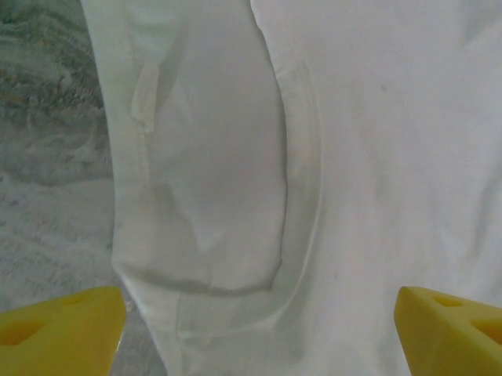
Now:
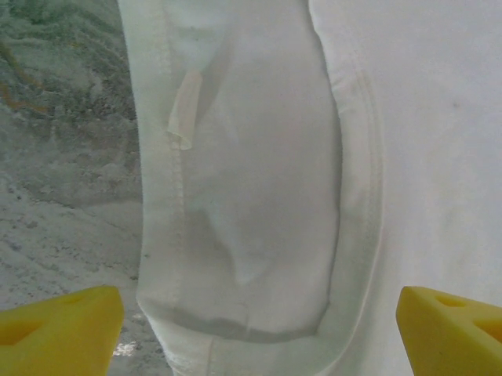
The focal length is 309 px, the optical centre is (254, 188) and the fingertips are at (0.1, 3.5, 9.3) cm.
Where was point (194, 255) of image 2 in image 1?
[161, 224]
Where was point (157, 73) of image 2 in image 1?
[120, 65]
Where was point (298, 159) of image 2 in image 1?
[248, 137]
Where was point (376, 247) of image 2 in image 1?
[316, 211]
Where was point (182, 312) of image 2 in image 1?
[152, 273]
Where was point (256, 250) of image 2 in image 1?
[214, 218]
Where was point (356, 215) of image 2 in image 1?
[300, 183]
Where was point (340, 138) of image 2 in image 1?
[284, 118]
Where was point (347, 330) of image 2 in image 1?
[294, 282]
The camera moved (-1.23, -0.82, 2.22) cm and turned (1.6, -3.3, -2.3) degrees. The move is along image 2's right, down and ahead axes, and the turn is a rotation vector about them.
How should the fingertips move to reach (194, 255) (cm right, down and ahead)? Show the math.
In image 1: (161, 224)
Lens distortion: small
Without the rotation = (161, 224) rotated by (-1.6, 3.3, 2.3) degrees = (178, 229)
Shift in y = 229 - 255 = -26 px
Pixels from centre = 229 - 188 = 41 px
Depth = (focal length * move down - pixels from centre * move ahead) / shift = (309 * (-0.82) - 41 * 2.22) / (-26) = (-253.38 - 91.02) / (-26) = -344.4 / (-26) = 13.2 cm
Right of the camera = (x - centre x) * depth / focal length = (194 - 254) * 13.2 / 309 = -2.6 cm
Down from the camera = (y - centre y) * depth / focal length = (255 - 188) * 13.2 / 309 = 2.9 cm
Offset = (right, down, depth) - fingertips = (-2.6, 2.9, 13.2) - (0.1, 3.5, 9.3) = (-2.7, -0.6, 3.9) cm
Between the fingers? no
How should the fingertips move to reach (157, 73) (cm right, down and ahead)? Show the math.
In image 1: (120, 65)
Lens distortion: small, but the parallax is too slight for a reliable depth
Depth ≈ 12.4 cm
Right of the camera = (x - centre x) * depth / focal length = (157 - 254) * 12.4 / 309 = -3.9 cm
Down from the camera = (y - centre y) * depth / focal length = (73 - 188) * 12.4 / 309 = -4.6 cm
Offset = (right, down, depth) - fingertips = (-3.9, -4.6, 12.4) - (0.1, 3.5, 9.3) = (-4.0, -8.1, 3.1) cm
Between the fingers? no
